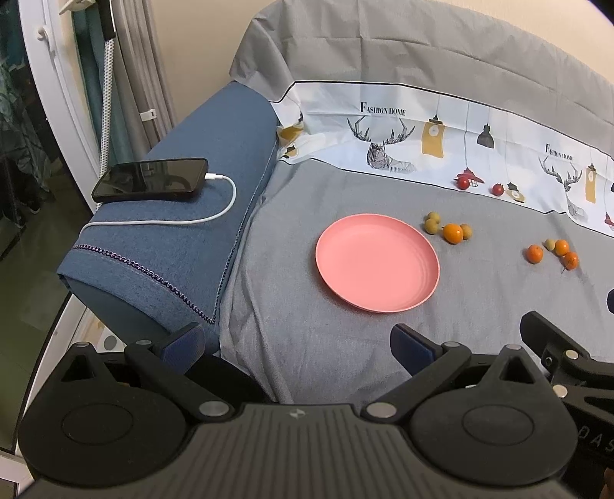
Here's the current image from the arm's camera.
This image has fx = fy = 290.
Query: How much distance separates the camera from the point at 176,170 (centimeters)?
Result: Around 34.3 cm.
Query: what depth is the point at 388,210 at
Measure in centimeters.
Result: It's about 54.5 cm away.
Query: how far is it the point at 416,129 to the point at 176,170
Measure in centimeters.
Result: About 61.3 cm, straight-line.
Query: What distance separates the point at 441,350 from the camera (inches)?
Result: Somewhere near 3.8 in.
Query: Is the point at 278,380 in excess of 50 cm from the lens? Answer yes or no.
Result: No.
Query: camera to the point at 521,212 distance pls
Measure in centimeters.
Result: It's about 53.4 cm away.
